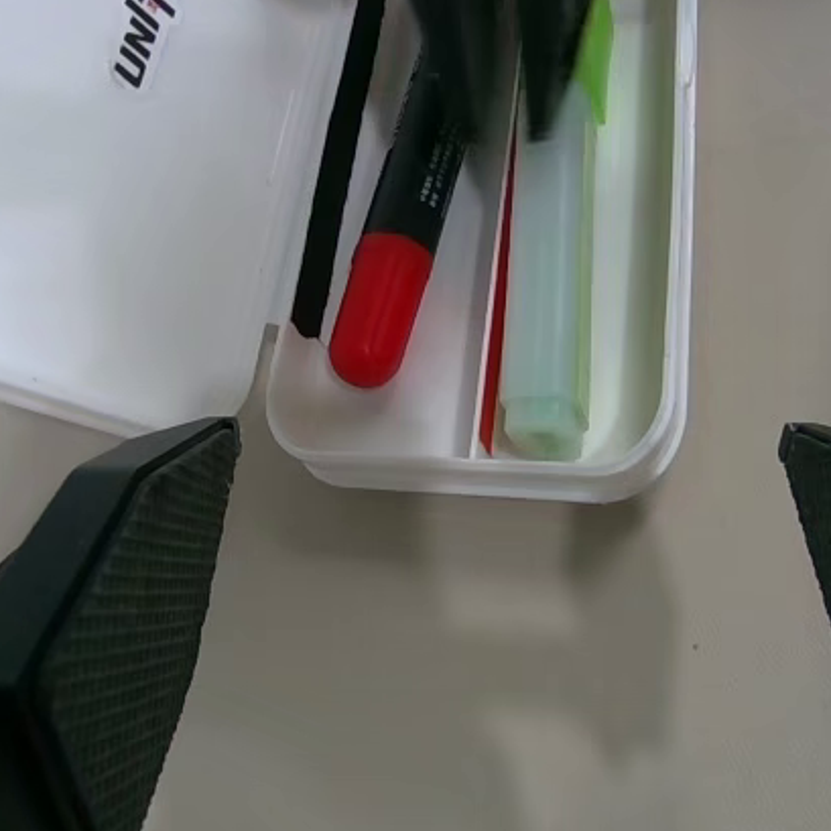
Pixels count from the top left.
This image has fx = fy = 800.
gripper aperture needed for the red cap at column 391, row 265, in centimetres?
1.5 centimetres
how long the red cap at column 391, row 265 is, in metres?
0.031 metres
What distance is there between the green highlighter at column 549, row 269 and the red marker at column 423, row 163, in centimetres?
3.9 centimetres
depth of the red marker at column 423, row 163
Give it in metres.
0.166 metres
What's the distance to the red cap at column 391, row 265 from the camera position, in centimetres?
15.9 centimetres
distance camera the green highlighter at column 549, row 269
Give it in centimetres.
14.9 centimetres
